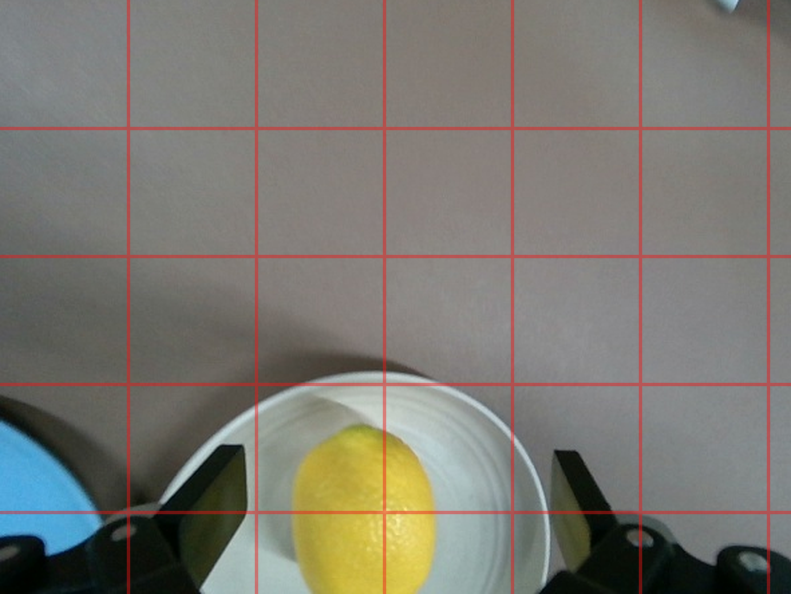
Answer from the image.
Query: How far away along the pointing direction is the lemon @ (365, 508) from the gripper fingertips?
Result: About 0.026 meters.
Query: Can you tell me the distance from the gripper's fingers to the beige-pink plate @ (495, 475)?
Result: About 0.116 meters.
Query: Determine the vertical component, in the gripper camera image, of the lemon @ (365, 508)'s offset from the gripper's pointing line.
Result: Down 0.026 meters.
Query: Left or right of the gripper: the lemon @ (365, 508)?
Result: Left.
